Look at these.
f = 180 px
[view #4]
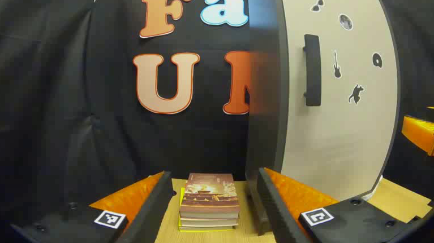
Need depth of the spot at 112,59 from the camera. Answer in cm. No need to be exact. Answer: 75
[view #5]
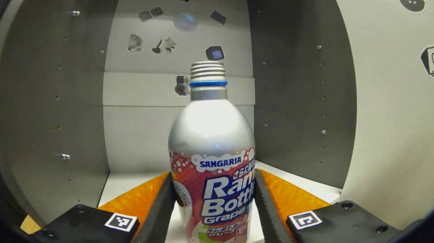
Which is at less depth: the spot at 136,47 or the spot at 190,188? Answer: spot at 190,188
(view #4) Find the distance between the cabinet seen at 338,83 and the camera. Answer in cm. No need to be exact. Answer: 30
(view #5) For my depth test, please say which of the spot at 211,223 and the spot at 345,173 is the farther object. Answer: spot at 345,173
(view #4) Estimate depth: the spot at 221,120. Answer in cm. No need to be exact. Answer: 79
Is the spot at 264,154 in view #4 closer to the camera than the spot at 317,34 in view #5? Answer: no
